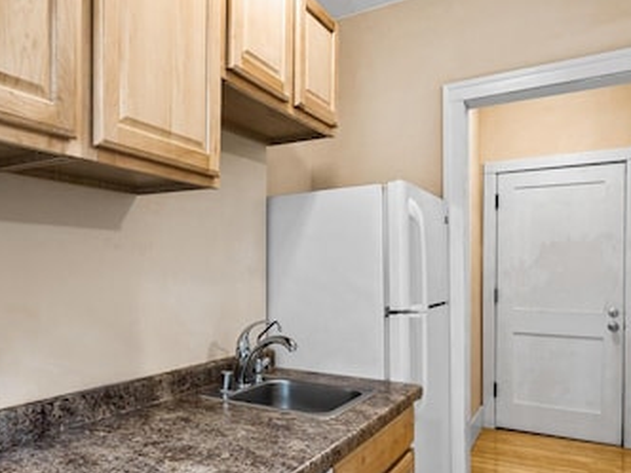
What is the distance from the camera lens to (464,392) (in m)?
2.69

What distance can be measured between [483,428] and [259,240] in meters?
3.03

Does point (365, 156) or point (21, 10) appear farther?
point (365, 156)

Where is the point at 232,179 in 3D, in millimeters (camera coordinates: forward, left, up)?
(2114, 336, 219)

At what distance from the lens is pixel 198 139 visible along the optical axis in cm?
138

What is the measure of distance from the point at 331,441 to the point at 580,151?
3.70 metres

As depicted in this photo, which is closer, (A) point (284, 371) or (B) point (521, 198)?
(A) point (284, 371)

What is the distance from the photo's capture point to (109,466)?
41.8 inches

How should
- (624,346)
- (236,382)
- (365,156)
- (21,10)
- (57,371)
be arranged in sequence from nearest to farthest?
(21,10) < (57,371) < (236,382) < (365,156) < (624,346)

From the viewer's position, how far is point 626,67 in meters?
2.45

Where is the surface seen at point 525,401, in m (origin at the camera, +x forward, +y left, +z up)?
(4.31, -1.61, -1.30)

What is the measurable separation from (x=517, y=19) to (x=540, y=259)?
2167 mm

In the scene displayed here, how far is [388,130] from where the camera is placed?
116 inches

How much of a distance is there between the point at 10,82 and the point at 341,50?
2398 mm

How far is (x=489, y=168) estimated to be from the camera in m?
4.52

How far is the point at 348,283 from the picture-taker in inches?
84.2

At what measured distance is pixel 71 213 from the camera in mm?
1398

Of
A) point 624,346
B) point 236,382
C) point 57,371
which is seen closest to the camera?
point 57,371

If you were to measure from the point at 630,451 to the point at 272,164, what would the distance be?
3310 millimetres

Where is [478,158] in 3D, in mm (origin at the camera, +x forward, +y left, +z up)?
(4504, -1250, 595)

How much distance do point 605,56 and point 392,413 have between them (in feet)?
5.92

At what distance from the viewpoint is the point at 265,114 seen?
187cm

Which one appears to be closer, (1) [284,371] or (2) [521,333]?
(1) [284,371]
